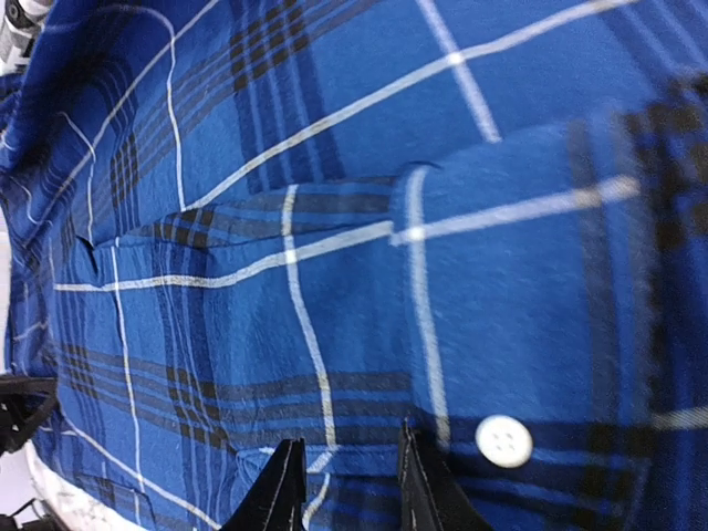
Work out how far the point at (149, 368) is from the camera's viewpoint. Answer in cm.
Around 15.5cm.
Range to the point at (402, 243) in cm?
Around 9.3cm.
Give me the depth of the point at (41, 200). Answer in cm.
Around 27.6cm.
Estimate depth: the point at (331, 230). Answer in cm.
Around 10.9cm.
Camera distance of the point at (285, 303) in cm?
Around 11.3cm.
